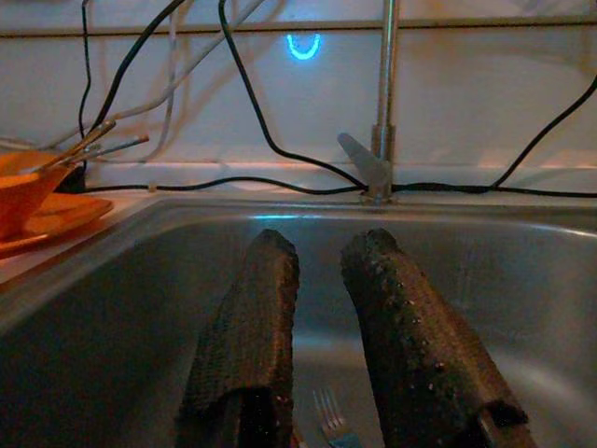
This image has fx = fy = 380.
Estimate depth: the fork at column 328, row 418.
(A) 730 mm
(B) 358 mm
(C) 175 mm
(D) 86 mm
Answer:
B
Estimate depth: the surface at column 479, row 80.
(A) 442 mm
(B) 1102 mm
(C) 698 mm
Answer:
A
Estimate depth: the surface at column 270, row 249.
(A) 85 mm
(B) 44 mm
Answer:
A
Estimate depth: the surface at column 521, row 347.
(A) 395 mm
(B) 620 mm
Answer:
A
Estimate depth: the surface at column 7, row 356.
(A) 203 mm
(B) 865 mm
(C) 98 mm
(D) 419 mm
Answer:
A
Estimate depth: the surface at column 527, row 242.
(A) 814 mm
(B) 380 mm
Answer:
B
